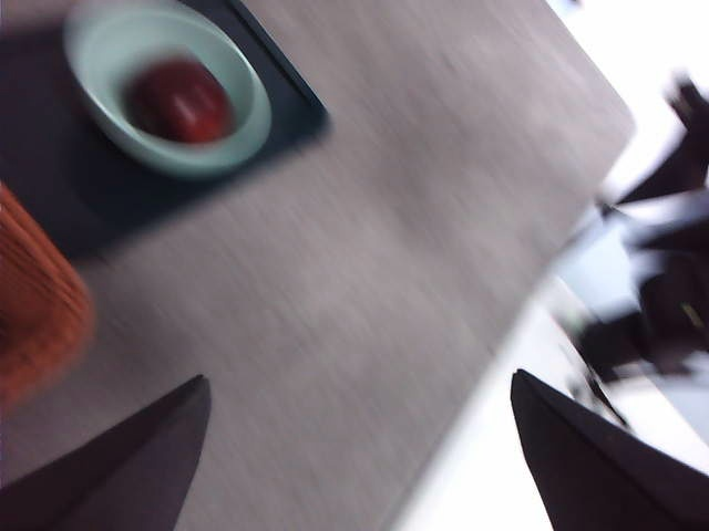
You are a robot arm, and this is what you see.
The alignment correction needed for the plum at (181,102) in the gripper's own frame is 124 millimeters to the left and 55 millimeters up.
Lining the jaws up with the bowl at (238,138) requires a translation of 90 millimeters to the left and 30 millimeters up.
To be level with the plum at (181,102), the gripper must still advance 254 millimeters.
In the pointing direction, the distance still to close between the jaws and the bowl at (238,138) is 265 millimeters.
